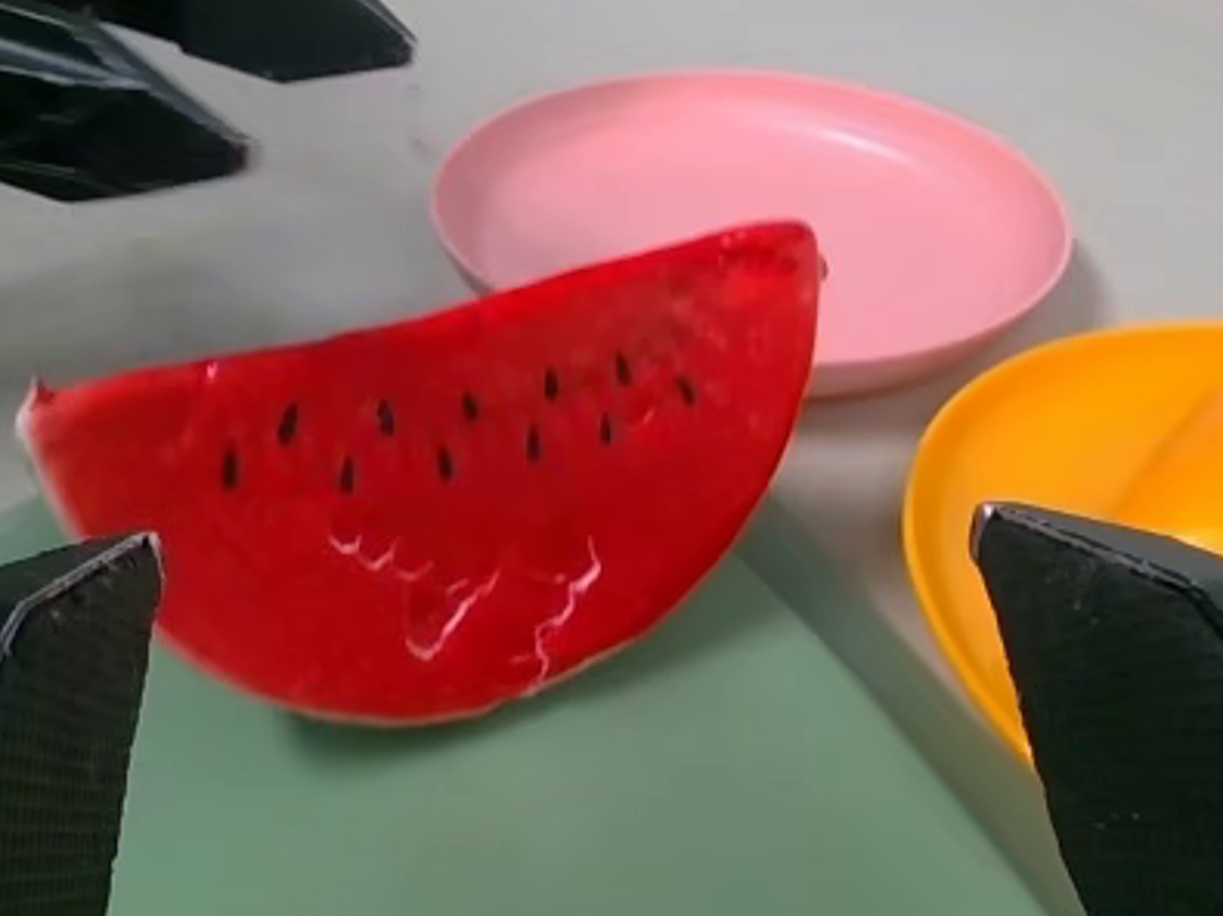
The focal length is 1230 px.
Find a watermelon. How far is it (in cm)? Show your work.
Location: (425, 515)
Edge pixels: (413, 320), (497, 701)
Apparent span = sqrt((497 - 413)**2 + (701 - 320)**2) = 390 px
True span ~ 7.8 cm
Distance from the camera = focal length * true span / apparent span = 1230 * 7.8 / 390 = 24.6 cm
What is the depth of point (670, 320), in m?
0.246
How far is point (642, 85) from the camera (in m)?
0.467
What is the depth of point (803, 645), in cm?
25.6
